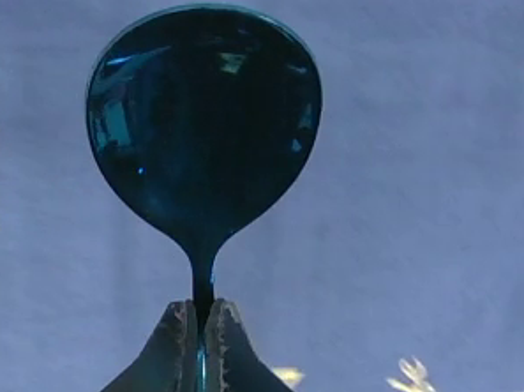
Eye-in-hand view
Give me the width of the dark blue spoon near (203, 134), please. Measure in centimeters. Digits only.
4.2

How far is the dark blue spoon near (203, 134) from where the picture was taken (centimeters)? Digits only.
12.6

